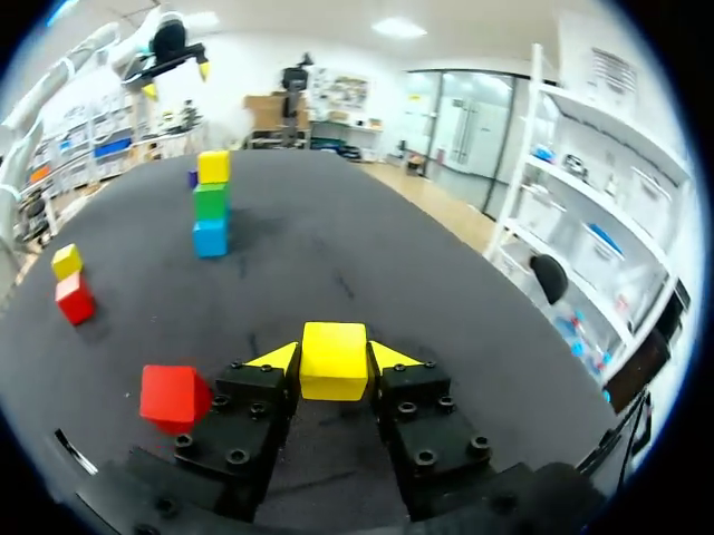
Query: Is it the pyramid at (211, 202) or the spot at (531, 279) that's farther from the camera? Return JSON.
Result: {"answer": "spot at (531, 279)"}
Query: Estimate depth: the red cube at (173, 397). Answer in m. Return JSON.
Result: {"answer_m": 0.072}
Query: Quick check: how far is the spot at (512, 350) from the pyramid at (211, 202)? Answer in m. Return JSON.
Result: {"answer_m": 0.308}
